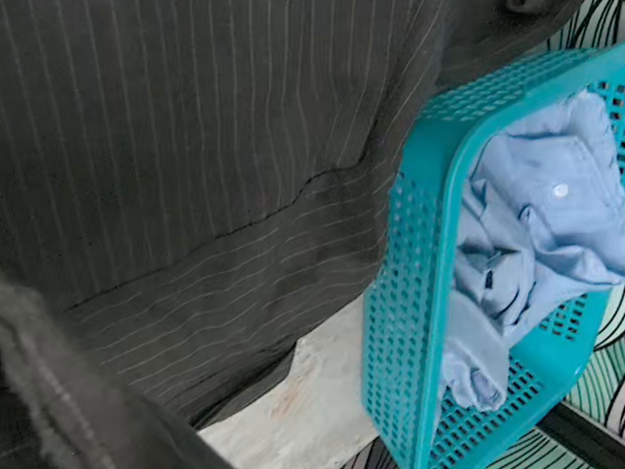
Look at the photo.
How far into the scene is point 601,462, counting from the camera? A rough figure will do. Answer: 68 cm
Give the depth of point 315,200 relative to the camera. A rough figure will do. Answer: 43 cm
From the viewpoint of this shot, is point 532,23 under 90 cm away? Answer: Yes
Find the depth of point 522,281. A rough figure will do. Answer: 51 cm
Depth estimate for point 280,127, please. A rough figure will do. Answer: 38 cm
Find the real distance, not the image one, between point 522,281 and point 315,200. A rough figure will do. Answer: 20 cm
